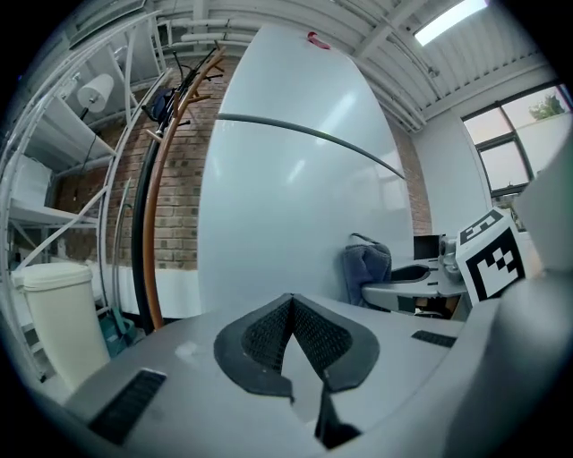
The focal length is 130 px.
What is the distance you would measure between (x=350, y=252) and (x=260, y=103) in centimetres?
27.1

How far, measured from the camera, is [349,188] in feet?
0.712

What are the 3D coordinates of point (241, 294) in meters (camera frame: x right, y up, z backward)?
(-0.058, -0.080, -0.149)

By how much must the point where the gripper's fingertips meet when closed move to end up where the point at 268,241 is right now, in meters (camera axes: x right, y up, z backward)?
(-0.034, 0.037, -0.055)

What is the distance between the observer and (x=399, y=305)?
115 mm

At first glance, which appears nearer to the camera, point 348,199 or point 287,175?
point 287,175

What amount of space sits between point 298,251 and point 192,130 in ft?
3.493

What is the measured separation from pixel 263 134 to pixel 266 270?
187 mm

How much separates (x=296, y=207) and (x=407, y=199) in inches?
15.28

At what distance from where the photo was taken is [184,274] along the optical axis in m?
0.600

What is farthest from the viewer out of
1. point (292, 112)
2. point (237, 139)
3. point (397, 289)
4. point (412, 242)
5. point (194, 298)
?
point (194, 298)

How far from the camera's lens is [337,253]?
0.198 meters

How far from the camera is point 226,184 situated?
152mm

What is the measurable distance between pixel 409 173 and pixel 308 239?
244.0 centimetres

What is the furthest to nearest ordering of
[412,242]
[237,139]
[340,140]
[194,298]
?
1. [194,298]
2. [412,242]
3. [340,140]
4. [237,139]

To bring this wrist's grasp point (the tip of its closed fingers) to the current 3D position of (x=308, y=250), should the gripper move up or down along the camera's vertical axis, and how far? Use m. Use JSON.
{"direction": "up", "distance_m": 0.024}

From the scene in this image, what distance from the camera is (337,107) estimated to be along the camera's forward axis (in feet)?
0.792

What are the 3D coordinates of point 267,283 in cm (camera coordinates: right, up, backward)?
(-2.7, -6.8, -16.0)

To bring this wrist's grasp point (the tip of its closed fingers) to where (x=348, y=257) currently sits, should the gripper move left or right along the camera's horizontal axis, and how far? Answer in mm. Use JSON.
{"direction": "right", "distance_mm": 73}

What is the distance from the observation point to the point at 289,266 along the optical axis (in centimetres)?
17.2

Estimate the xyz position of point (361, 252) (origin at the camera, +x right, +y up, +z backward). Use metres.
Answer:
(0.094, -0.032, -0.165)

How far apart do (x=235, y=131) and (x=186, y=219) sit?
686mm

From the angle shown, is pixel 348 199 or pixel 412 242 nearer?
pixel 348 199

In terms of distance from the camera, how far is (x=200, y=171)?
0.680 meters

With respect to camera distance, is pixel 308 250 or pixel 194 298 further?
pixel 194 298

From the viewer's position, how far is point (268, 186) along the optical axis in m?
0.169

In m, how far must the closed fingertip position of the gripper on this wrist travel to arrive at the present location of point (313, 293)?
0.084
